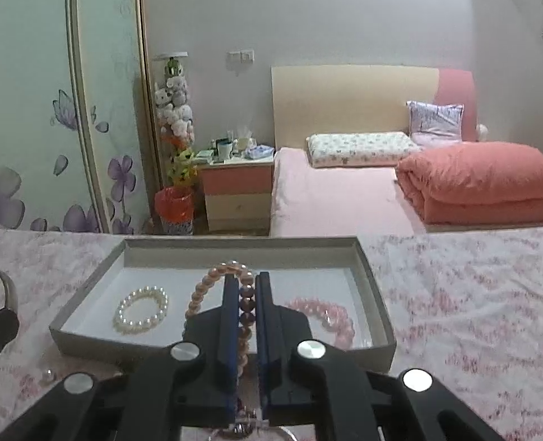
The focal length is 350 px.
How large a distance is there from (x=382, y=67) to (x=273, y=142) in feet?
2.987

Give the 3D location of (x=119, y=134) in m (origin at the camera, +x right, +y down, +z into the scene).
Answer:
(-0.890, -0.500, 1.837)

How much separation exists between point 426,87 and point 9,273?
2.411m

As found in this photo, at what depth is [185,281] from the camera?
418mm

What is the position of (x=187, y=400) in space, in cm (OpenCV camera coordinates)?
(-1.8, 4.1, 6.8)

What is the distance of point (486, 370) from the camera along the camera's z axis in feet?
0.819

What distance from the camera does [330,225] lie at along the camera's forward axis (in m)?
1.263

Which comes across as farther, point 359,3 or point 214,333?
point 359,3

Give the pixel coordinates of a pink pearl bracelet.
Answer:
[203,291]

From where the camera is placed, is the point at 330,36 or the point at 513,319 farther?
the point at 330,36

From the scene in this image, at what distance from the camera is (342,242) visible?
445 millimetres

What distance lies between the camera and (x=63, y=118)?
1314 millimetres

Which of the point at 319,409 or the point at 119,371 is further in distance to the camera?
the point at 119,371

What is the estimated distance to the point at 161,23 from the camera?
2.021 meters

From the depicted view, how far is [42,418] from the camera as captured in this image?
0.052 meters

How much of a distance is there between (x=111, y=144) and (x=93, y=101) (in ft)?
0.961

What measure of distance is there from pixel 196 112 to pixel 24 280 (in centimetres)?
204.3

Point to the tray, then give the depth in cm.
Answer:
(91, 347), 27.6 cm

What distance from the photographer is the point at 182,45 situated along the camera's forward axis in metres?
2.082
